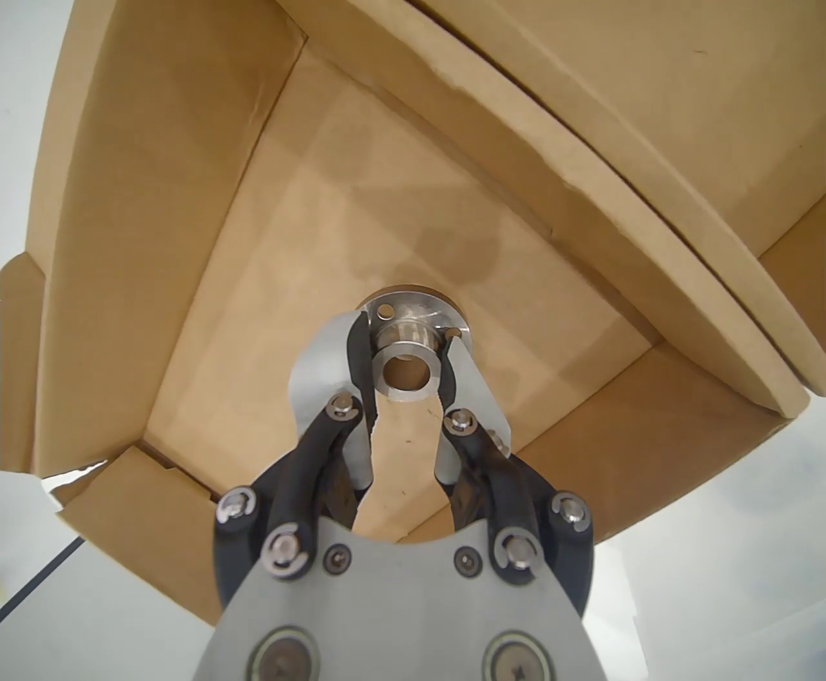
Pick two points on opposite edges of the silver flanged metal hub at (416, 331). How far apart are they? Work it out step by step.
Physical span ≈ 4.7 cm
Edges: (408, 285), (429, 395)
Span in the image = √((429 - 408)² + (395 - 285)²) = 112 px
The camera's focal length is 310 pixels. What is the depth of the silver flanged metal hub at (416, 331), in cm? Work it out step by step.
Depth = focal length · physical span / span in the image = 310 · 4.7 / 112 = 13.0 cm
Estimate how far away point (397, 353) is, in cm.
12.0
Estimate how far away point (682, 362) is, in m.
0.121
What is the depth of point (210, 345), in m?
0.188
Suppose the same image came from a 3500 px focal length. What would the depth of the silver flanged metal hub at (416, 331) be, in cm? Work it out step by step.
Depth = focal length · physical span / span in the image = 3500 · 4.7 / 112 = 146.9 cm
